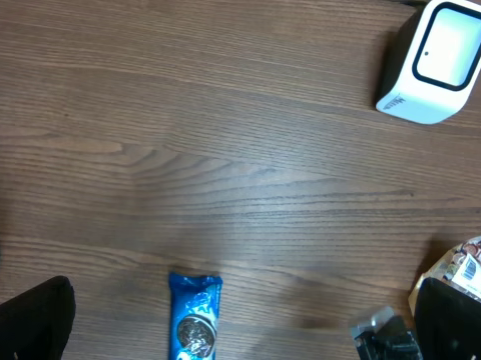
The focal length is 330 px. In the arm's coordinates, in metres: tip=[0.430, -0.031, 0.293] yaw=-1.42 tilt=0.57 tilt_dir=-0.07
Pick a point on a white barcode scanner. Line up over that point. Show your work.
White barcode scanner: at (443, 41)
Spot straight below the gripper: (204, 232)
Gap right in the picture ≈ 0.256 m
Gap up in the picture ≈ 0.217 m
Picture right, in the arm's axes = (cos(yaw), sin(yaw)) = (cos(-1.42), sin(-1.42)) = (0.150, -0.989)
Picture up, in the arm's axes = (-sin(yaw), cos(yaw)) = (0.989, 0.150)
Move = gap right · picture right + gap up · picture up = 0.256 · (0.150, -0.989) + 0.217 · (0.989, 0.150) = (0.253, -0.221) m
Goal = tip + move = (0.430, -0.031) + (0.253, -0.221) = (0.683, -0.252) m
Distance to move = √(0.253² + (-0.221)²) = 0.336 m
Lined up already (within 0.02 m)? 0.336 ≥ 0.02, so no
